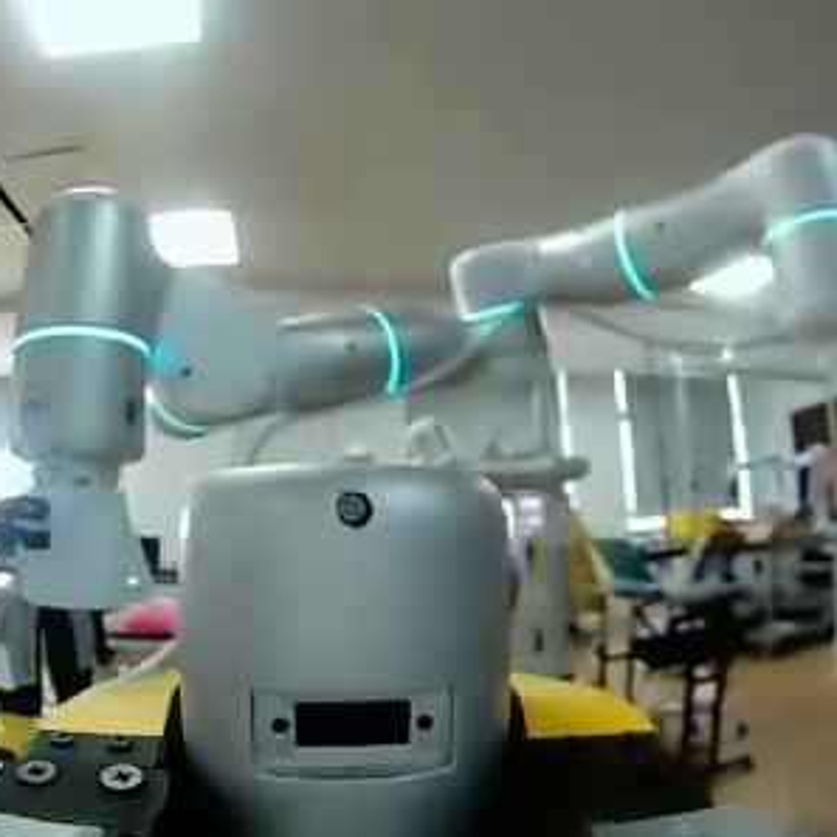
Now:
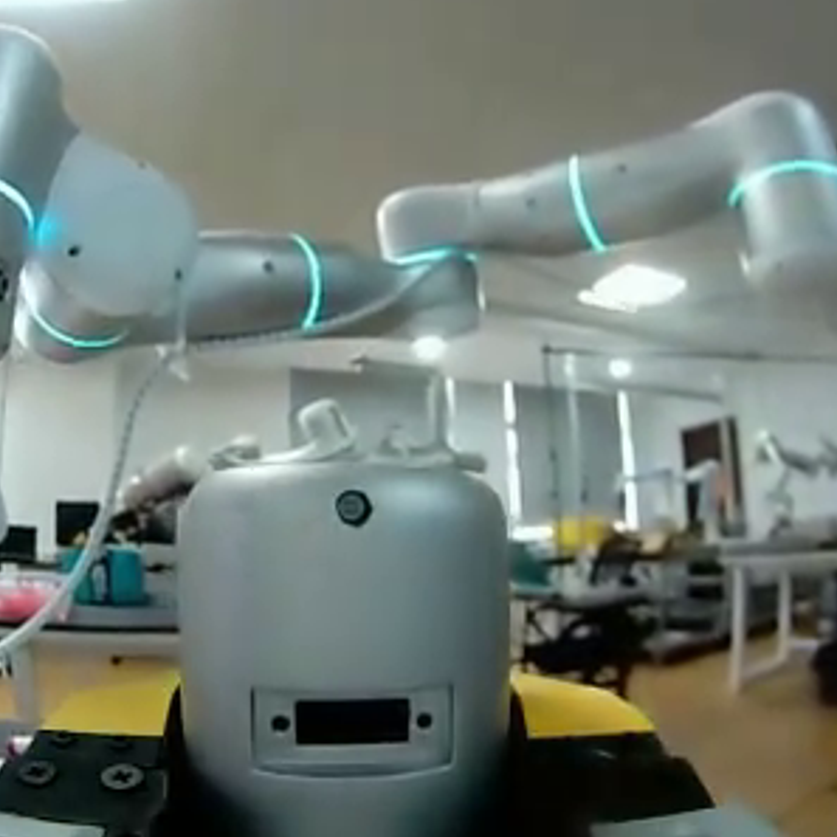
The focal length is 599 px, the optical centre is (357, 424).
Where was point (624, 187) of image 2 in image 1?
[663, 243]
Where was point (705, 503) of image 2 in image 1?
[815, 488]
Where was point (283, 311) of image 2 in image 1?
[368, 379]
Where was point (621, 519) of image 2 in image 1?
[733, 507]
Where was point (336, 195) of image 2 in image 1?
[432, 203]
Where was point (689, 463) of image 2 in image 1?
[799, 448]
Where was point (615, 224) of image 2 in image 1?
[659, 274]
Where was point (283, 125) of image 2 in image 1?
[372, 141]
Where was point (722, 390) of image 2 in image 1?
[830, 371]
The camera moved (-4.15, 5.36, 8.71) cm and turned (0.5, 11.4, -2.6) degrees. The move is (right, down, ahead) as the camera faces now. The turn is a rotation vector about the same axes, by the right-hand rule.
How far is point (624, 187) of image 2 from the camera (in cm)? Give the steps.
Same point in image 1: (663, 243)
Lens distortion: too large to triangulate
Estimated depth ≈ 47.5 cm
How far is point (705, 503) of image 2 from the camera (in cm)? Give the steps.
Same point in image 1: (815, 488)
Lens distortion: too large to triangulate
Estimated depth ≈ 441.1 cm
